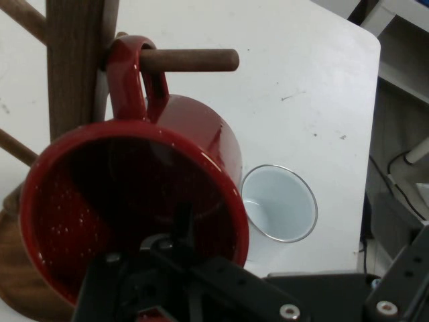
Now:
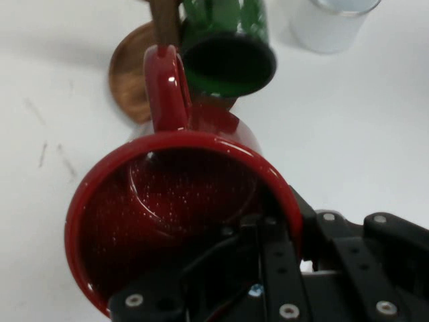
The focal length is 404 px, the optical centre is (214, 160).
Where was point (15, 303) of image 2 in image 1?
out of view
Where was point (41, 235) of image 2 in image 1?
out of view
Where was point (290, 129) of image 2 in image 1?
out of view
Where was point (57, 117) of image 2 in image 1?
out of view
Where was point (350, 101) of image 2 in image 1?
out of view
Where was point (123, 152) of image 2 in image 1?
moved
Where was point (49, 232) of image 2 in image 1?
out of view
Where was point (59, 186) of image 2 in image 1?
out of view
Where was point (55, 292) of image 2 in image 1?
out of view
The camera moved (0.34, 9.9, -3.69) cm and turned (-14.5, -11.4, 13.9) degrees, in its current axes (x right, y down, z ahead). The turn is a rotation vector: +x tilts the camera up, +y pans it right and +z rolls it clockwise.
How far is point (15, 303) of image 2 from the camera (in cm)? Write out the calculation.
In image 1: out of view, so can't triangulate
Estimated depth ≈ 38.1 cm
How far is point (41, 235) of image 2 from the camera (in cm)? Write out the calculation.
In image 1: out of view, so can't triangulate
Estimated depth ≈ 40.1 cm
